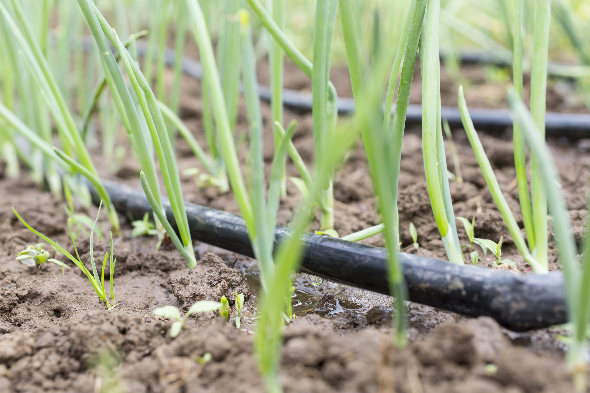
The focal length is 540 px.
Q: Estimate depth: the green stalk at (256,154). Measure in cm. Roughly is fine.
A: ~18 centimetres.
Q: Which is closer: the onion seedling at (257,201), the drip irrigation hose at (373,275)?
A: The onion seedling.
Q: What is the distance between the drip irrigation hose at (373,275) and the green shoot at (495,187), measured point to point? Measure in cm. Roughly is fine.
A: ~6 centimetres.
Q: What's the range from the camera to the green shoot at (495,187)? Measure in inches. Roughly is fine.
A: ~9 inches.
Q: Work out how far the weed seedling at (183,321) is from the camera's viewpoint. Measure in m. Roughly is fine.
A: ~0.21 metres.
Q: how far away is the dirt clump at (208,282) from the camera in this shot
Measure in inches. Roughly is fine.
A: ~10 inches.
